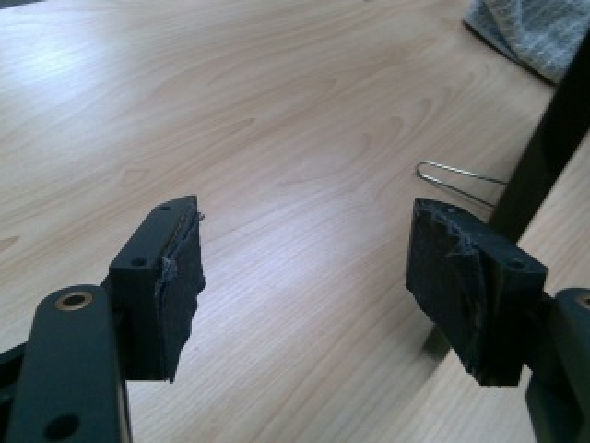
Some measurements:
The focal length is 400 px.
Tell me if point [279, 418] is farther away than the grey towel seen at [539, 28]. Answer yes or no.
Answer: No.
